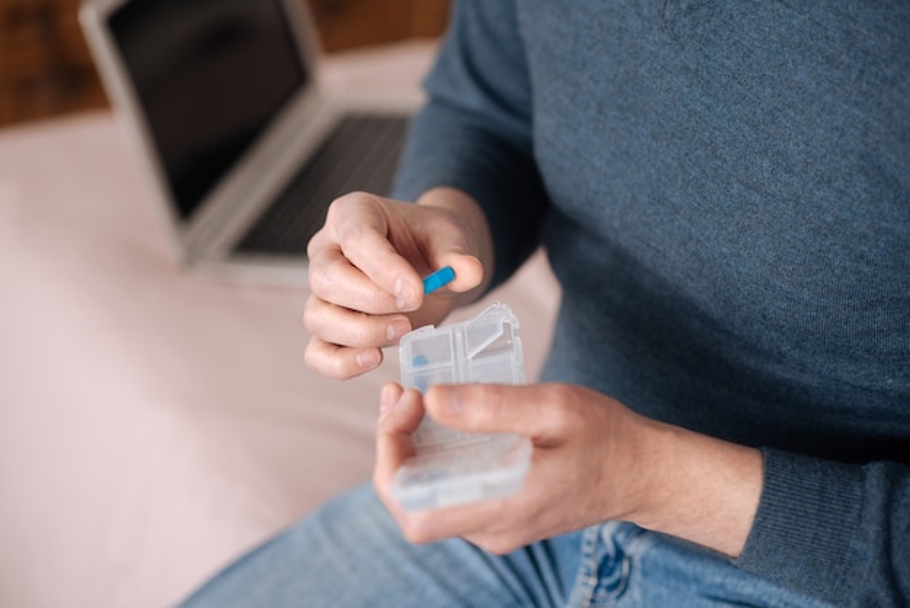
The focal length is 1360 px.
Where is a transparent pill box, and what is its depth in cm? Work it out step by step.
Position in the image: (458, 450)
Edges: (452, 505), (477, 314)
Size in the image = sqrt((477 - 452)**2 + (505 - 314)**2) = 193 px
Real size ~ 9.5 cm
Distance = focal length * real size / size in the image = 1360 * 9.5 / 193 = 66.9 cm
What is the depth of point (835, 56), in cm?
70.4
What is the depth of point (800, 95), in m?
0.719
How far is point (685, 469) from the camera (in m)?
0.725
